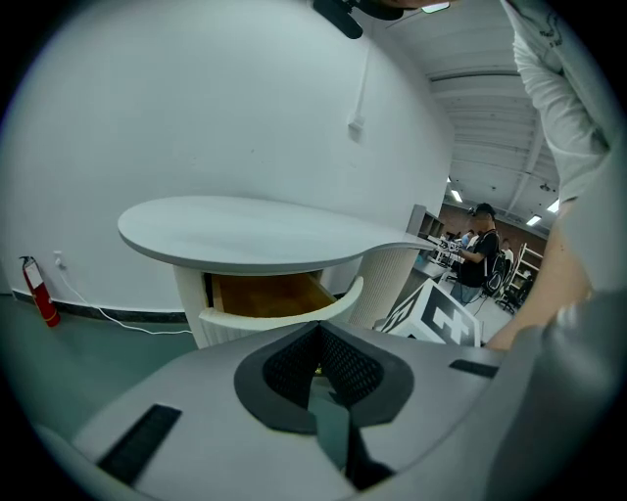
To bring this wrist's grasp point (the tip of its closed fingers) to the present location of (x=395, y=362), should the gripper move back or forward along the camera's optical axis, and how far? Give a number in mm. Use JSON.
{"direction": "back", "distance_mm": 60}

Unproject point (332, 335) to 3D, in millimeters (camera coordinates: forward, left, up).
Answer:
(86, -11, -55)

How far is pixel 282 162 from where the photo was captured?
64.8cm

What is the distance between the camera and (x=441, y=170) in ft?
4.692

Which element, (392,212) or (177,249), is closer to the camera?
(177,249)

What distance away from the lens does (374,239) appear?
33.5 centimetres

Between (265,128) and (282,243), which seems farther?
(265,128)

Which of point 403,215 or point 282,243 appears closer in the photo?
point 282,243

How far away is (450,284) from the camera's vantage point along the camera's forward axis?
3.311 metres

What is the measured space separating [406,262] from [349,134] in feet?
2.604

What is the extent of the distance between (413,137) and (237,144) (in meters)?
1.422

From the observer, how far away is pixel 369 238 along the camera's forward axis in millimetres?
327

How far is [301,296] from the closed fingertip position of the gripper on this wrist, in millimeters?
287

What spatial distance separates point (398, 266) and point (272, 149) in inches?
32.58

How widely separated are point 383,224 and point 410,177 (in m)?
0.550

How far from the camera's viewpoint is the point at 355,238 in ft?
0.947

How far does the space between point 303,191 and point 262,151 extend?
285 mm

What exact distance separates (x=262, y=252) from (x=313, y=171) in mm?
734

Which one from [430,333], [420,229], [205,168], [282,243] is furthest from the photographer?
[420,229]

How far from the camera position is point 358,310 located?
2.779 feet

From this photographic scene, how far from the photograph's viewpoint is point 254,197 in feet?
2.132

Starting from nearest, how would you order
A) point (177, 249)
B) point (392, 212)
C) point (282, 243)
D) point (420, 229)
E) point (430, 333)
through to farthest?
point (430, 333) → point (177, 249) → point (282, 243) → point (392, 212) → point (420, 229)

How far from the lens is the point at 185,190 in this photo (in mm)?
490

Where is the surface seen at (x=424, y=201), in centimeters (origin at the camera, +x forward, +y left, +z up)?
(142.0, -125.7, 55.8)

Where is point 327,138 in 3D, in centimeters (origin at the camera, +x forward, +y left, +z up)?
(69.1, -7.0, 60.7)

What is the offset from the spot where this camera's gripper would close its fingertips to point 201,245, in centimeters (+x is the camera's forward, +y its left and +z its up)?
(0.8, 11.3, 5.8)

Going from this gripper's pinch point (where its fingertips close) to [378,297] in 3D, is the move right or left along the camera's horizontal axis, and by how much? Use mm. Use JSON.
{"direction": "right", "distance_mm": 344}
